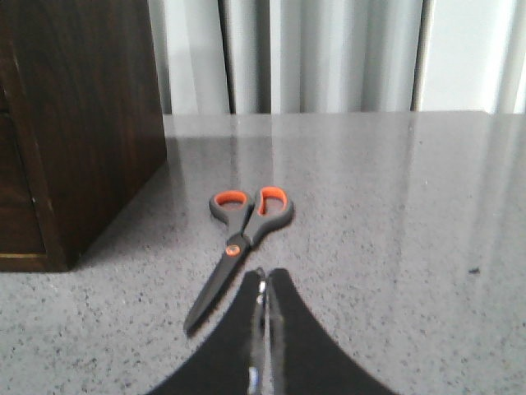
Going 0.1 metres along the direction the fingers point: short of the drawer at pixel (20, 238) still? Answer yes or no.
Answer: yes
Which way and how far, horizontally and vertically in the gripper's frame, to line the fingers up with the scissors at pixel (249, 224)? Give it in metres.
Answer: It's 0.012 metres left and 0.074 metres down in the gripper's frame.
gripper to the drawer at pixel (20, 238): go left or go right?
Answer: For the drawer at pixel (20, 238), it's left.
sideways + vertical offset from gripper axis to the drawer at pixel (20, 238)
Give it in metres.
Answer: To center the drawer at pixel (20, 238) on the tool axis, the gripper moves 0.169 metres left and 0.060 metres down.
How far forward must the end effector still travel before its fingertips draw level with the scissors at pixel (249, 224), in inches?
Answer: Still 8.1 inches.
